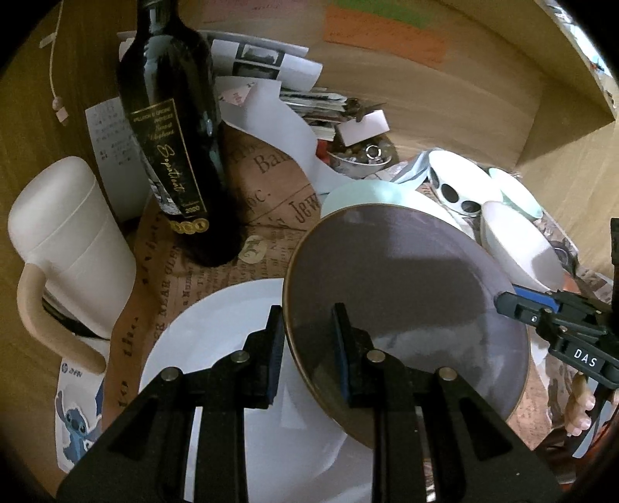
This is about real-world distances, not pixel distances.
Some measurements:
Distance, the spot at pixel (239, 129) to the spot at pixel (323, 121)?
0.134 m

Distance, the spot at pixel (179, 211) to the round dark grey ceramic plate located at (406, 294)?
0.184 m

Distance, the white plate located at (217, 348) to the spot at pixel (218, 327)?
0.017 m

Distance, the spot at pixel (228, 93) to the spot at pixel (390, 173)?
0.243 m

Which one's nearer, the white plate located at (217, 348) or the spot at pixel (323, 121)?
the white plate located at (217, 348)

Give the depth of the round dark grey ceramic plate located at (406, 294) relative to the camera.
0.154 m

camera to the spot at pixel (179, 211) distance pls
0.169 m

